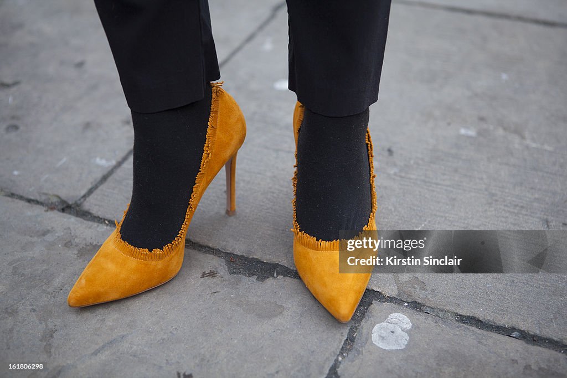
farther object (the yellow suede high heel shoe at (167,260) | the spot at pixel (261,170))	The spot at pixel (261,170)
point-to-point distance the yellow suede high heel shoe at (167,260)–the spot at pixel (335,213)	15.8 cm
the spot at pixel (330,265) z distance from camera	67.0 cm
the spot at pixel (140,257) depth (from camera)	67.4 cm
